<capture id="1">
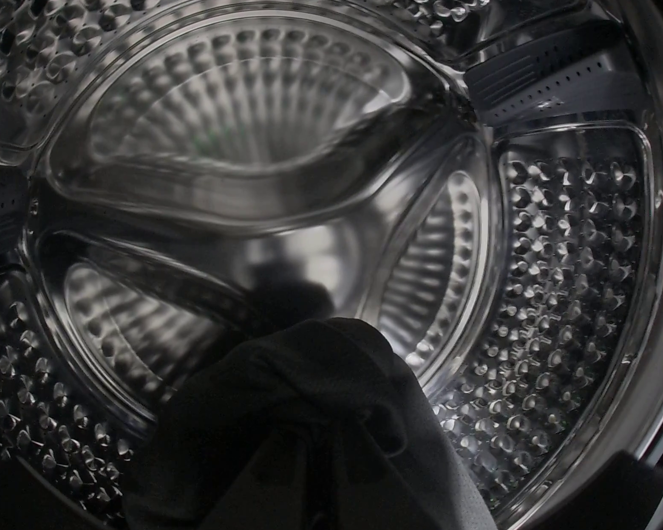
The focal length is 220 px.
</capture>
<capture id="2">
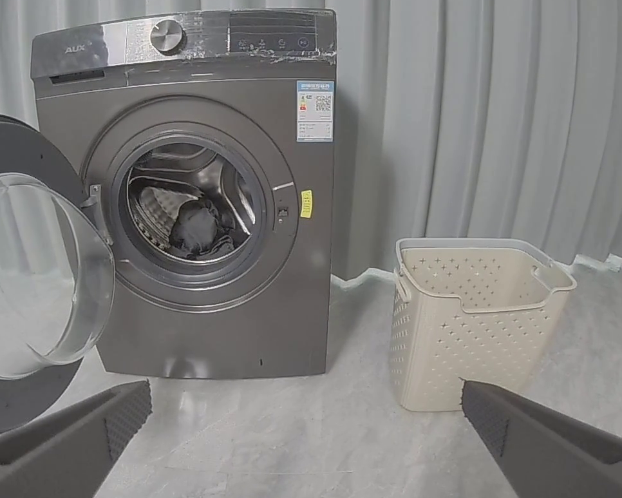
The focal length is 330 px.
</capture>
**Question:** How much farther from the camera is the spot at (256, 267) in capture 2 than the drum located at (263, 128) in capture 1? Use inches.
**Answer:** 22.2

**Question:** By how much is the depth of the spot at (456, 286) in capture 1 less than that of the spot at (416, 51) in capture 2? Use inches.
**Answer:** 27.0

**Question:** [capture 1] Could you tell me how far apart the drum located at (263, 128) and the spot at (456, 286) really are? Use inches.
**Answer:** 11.4

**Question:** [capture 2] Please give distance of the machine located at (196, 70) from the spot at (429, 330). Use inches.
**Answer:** 25.8

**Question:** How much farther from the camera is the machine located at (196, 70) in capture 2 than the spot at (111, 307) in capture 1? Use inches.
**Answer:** 15.2

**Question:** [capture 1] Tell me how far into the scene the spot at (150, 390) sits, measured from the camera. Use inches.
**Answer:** 6.1

